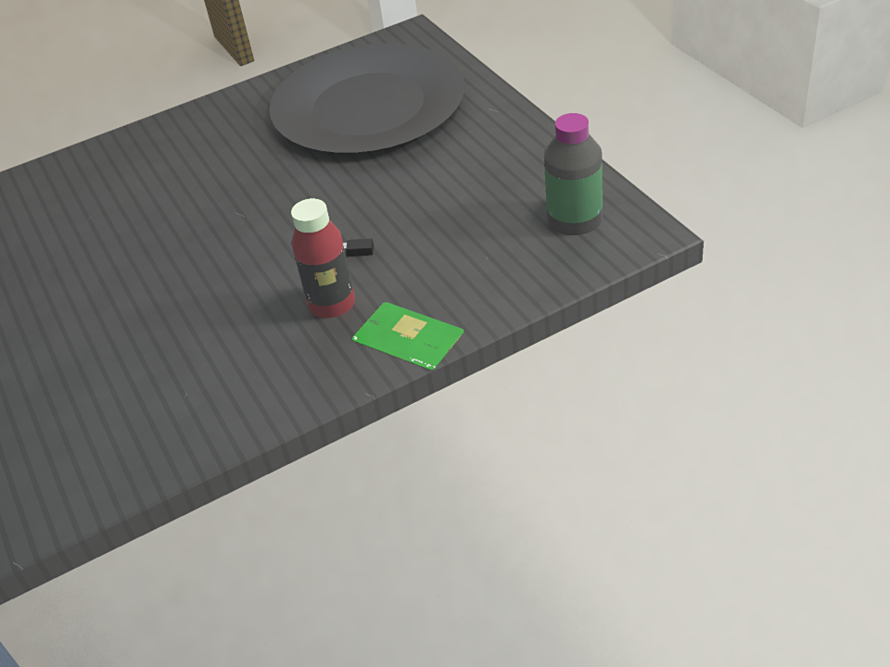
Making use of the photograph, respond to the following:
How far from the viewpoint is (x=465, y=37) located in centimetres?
312.6

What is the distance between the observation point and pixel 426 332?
0.96 metres

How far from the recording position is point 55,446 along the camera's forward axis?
0.91 m

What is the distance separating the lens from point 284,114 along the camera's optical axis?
1.22 metres

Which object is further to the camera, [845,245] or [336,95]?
[845,245]

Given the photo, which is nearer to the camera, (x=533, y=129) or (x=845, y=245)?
(x=533, y=129)

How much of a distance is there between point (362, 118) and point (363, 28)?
213.0 cm

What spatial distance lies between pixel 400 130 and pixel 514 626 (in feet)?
3.06

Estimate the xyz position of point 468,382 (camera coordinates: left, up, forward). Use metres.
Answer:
(-0.047, -0.097, 2.170)

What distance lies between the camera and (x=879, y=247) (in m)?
2.32

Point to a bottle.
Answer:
(321, 260)

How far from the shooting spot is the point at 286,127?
3.920 ft

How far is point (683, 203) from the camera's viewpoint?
2494mm

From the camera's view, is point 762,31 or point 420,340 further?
point 762,31

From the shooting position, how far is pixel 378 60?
1.28 meters

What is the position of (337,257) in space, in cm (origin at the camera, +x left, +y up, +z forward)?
(9.3, 6.6, 95.1)

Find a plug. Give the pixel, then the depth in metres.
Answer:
(359, 247), 1.040 metres

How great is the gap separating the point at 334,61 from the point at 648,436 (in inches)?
40.59
